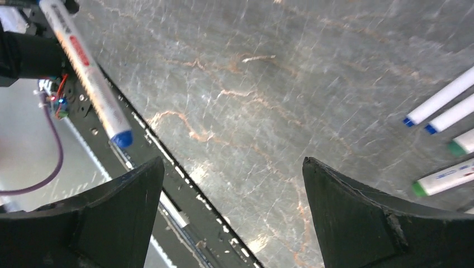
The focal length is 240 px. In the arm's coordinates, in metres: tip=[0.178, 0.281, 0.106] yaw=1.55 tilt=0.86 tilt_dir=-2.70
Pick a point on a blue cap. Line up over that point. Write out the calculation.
Blue cap: at (122, 139)
Going straight down, the gripper lands at: (281, 139)
Error right in the image ≈ -0.043 m
Error up in the image ≈ 0.018 m
Image right, in the arm's axes = (cos(yaw), sin(yaw)) = (cos(1.55), sin(1.55)) = (0.021, 1.000)
Image up, in the arm's axes = (-sin(yaw), cos(yaw)) = (-1.000, 0.021)
Move = error right × image right + error up × image up = -0.043 × (0.021, 1.000) + 0.018 × (-1.000, 0.021) = (-0.019, -0.043) m
Target = tip + move = (0.178, 0.281) + (-0.019, -0.043) = (0.159, 0.238) m
Distance to move = √((-0.019)² + (-0.043)²) = 0.047 m
Lined up before the move (within 0.02 m)? 0.047 ≥ 0.02, so no
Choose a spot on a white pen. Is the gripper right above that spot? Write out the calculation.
White pen: at (89, 73)
Going straight down, the gripper lands at: (281, 139)
Error right in the image ≈ -0.062 m
Error up in the image ≈ 0.053 m
Image right, in the arm's axes = (cos(yaw), sin(yaw)) = (cos(1.55), sin(1.55)) = (0.021, 1.000)
Image up, in the arm's axes = (-sin(yaw), cos(yaw)) = (-1.000, 0.021)
Move = error right × image right + error up × image up = -0.062 × (0.021, 1.000) + 0.053 × (-1.000, 0.021) = (-0.054, -0.061) m
Target = tip + move = (0.178, 0.281) + (-0.054, -0.061) = (0.124, 0.220) m
Distance to move = √((-0.054)² + (-0.061)²) = 0.081 m
Lined up (within 0.02 m)? 0.081 ≥ 0.02, so no
